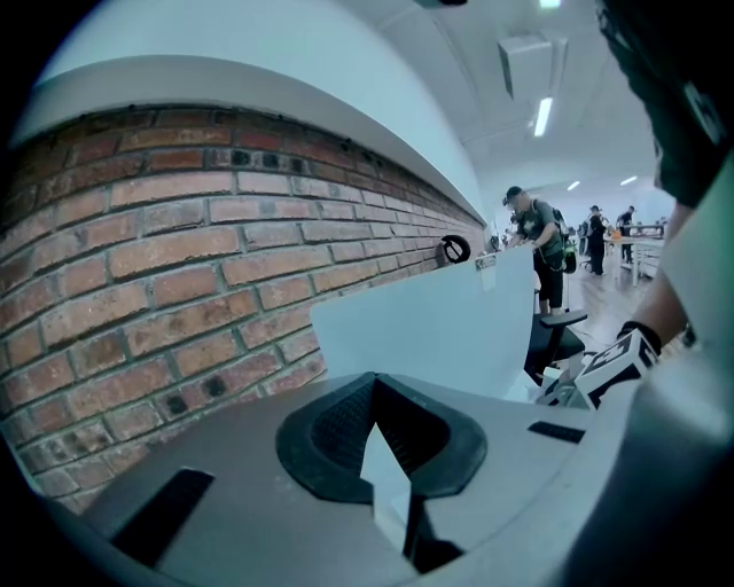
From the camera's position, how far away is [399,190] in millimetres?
670

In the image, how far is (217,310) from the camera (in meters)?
0.231

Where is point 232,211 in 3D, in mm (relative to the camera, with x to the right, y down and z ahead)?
(-242, -145, 248)

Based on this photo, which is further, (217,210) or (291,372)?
(291,372)

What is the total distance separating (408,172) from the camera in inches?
29.41

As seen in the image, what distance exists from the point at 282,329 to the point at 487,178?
4457mm

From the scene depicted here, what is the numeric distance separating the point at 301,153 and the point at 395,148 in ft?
1.083

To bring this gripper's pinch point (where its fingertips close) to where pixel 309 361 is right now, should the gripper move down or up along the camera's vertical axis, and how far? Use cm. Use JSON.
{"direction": "down", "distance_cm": 9.6}

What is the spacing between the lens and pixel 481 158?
8.712 feet

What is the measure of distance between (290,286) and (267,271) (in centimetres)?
5.4

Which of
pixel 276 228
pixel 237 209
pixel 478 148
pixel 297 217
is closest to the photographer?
pixel 237 209

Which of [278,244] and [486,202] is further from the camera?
[486,202]

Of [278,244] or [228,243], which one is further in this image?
[278,244]

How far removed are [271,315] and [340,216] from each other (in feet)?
0.986

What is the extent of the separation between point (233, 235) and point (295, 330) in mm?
214

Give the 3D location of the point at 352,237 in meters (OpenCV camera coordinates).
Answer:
(-0.040, -0.150, 0.462)

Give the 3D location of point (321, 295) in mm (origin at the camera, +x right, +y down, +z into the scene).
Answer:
(-103, 7, 383)

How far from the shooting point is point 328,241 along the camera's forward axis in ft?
1.324

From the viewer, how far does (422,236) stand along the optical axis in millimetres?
797

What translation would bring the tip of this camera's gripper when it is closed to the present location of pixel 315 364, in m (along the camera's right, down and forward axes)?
(-0.121, 0.105, 0.249)

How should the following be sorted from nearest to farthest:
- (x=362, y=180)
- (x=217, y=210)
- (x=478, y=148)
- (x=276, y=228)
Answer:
1. (x=217, y=210)
2. (x=276, y=228)
3. (x=362, y=180)
4. (x=478, y=148)

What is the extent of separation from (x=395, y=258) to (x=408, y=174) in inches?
19.36

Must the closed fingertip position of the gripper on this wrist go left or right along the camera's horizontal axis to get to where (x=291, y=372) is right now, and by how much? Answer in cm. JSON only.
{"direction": "left", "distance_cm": 16.1}

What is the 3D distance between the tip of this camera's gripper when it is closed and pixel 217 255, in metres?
0.308

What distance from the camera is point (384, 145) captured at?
0.462 meters

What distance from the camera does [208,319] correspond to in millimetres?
219

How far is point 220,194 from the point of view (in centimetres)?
22.9
